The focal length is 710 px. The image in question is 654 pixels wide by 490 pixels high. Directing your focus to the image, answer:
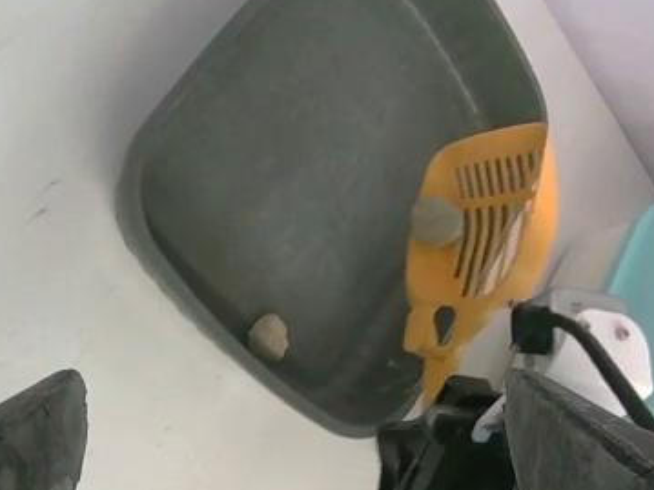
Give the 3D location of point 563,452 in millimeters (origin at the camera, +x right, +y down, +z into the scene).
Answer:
(39, 34, 116)

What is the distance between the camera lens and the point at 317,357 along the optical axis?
0.504 meters

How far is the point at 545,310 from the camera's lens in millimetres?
301

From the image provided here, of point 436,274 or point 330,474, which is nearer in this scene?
point 436,274

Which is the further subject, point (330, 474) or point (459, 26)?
point (459, 26)

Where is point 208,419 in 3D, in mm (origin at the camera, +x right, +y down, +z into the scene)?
(-76, 113, 448)

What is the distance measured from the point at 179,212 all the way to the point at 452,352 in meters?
0.190

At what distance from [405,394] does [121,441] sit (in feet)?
0.618

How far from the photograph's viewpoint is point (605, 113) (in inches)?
30.41

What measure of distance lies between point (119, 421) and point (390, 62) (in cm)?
34.5

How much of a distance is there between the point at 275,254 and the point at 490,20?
0.852ft

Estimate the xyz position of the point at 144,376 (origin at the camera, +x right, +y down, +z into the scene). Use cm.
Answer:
(-11.1, 8.0, 42.4)

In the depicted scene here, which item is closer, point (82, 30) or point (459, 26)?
point (82, 30)

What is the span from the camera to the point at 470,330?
15.59 inches

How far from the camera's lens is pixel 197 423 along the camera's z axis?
443 millimetres

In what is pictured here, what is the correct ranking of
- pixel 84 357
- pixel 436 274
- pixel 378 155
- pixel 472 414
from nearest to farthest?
1. pixel 472 414
2. pixel 84 357
3. pixel 436 274
4. pixel 378 155

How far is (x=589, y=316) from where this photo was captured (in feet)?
0.985

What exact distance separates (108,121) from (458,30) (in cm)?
30.6

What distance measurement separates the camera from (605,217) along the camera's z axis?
75.5cm

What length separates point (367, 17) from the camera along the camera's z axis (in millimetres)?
565

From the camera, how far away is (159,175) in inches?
17.41

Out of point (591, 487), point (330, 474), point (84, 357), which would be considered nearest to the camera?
point (591, 487)

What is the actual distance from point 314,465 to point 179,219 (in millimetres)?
198
